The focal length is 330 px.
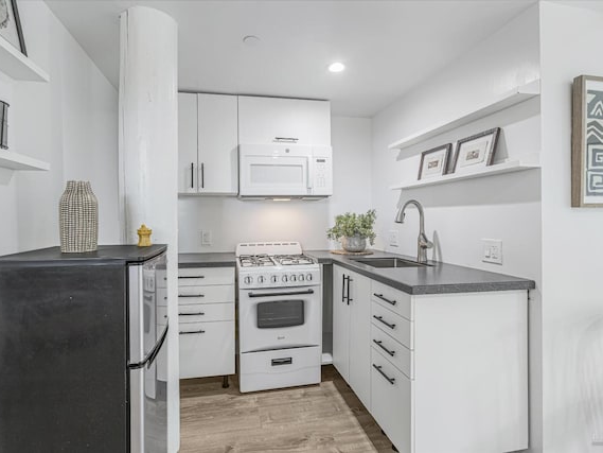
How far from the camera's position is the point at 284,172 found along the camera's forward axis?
278cm

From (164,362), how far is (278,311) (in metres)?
1.05

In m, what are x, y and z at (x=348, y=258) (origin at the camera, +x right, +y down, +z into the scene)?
(0.37, 0.26, 2.70)

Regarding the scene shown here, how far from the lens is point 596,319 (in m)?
1.71

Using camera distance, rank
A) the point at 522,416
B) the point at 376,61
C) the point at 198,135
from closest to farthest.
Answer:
the point at 522,416 < the point at 376,61 < the point at 198,135

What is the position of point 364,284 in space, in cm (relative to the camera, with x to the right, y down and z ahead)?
(39, 37, 211)

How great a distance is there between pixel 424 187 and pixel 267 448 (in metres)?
2.01

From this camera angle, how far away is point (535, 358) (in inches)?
65.3

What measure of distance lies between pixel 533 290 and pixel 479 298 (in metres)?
0.28

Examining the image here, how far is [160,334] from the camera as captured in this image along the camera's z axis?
1.44 meters

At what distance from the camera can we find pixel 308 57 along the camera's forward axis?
217 cm

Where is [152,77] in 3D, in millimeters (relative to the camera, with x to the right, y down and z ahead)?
(-771, -764, 1687)

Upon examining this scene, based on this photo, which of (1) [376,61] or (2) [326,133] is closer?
(1) [376,61]

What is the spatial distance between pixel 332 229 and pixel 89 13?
2.20 metres

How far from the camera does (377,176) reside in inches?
129

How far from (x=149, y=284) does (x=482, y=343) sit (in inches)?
60.5

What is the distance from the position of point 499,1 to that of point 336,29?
2.59 feet

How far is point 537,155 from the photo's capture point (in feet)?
5.30

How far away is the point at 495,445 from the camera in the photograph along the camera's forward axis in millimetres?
1630

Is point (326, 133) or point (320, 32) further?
point (326, 133)

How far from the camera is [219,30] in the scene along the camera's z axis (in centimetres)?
184

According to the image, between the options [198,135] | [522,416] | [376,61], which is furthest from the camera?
[198,135]
